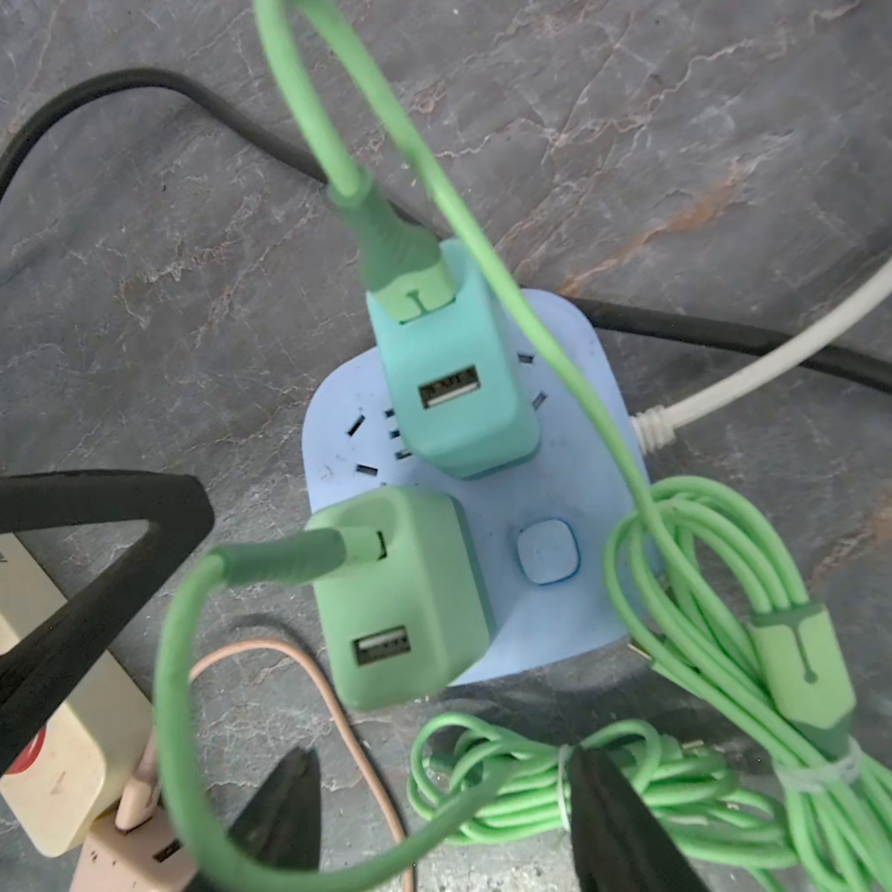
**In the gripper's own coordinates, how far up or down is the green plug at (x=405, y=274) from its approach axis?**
7.4 cm up

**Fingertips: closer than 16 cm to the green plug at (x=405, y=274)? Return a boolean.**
true

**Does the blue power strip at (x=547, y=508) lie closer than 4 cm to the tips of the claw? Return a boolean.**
false

